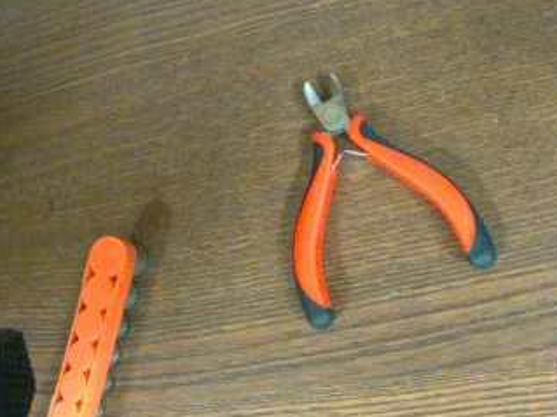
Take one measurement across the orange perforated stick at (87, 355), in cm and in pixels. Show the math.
Physical size ~ 2.1 cm
Edge pixels: (66, 350), (113, 362)
Size in the image = sqrt((113 - 66)**2 + (362 - 350)**2) = 49 px
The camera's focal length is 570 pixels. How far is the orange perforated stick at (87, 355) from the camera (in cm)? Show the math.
Depth = focal length * physical size / size in the image = 570 * 2.1 / 49 = 24.4 cm
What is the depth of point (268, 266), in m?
0.253
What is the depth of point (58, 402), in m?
0.241
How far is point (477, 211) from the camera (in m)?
0.225
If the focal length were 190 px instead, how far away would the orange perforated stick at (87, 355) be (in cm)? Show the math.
Depth = focal length * physical size / size in the image = 190 * 2.1 / 49 = 8.1 cm
